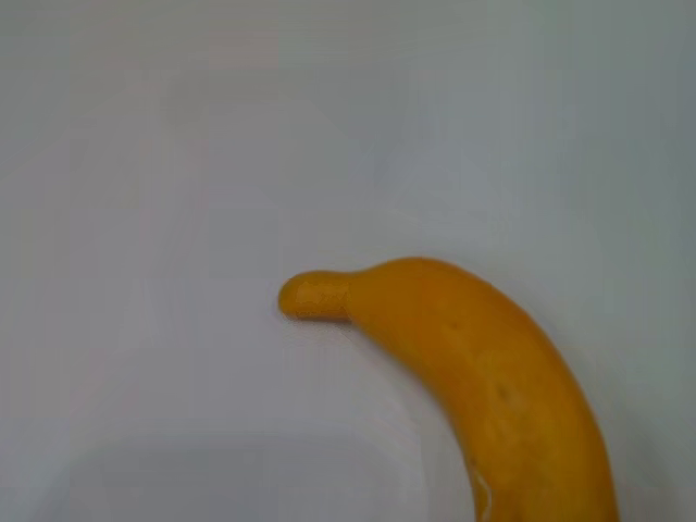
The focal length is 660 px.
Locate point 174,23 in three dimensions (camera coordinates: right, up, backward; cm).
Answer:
(-8.8, 11.7, -32.4)

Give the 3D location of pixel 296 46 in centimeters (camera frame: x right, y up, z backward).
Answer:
(-2.7, 10.0, -30.6)

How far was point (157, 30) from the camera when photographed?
324mm

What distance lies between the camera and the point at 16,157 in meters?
0.307

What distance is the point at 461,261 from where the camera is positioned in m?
0.247

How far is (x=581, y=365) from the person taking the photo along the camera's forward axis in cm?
22.3

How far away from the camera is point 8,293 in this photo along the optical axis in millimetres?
274

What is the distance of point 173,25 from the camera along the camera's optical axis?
324mm

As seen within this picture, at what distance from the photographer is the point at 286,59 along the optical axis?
0.995ft

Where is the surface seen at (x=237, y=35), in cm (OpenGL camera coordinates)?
(-5.6, 10.8, -31.5)

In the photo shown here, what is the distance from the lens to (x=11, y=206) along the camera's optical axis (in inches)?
11.59

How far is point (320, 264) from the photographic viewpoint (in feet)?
0.836
